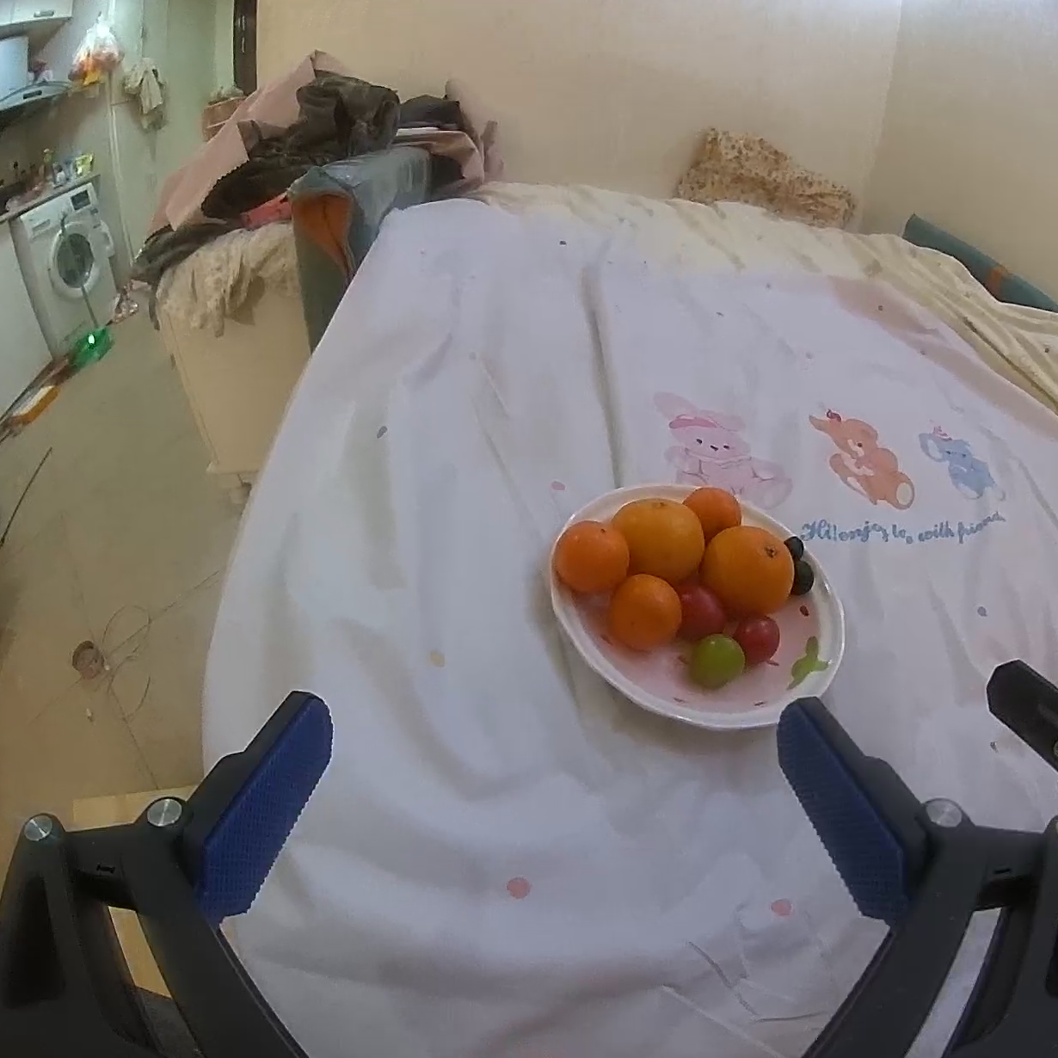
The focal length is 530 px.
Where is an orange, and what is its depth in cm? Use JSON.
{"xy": [661, 533], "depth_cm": 31.5}
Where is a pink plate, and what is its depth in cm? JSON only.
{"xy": [657, 680], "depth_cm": 29.2}
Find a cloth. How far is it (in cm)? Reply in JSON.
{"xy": [733, 168], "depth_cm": 125.7}
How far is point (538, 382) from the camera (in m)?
0.48
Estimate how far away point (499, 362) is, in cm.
48.8
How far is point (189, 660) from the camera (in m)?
0.77
